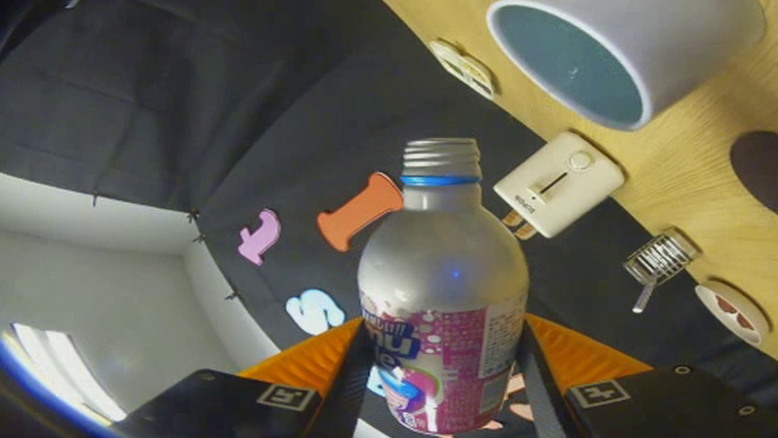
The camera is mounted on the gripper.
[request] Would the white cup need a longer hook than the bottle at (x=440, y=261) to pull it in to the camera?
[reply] no
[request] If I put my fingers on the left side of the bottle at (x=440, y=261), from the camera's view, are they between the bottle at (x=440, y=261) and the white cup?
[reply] no
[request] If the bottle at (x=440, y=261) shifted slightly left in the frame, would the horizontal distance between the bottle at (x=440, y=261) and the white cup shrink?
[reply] no
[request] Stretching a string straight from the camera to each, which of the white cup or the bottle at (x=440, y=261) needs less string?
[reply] the white cup
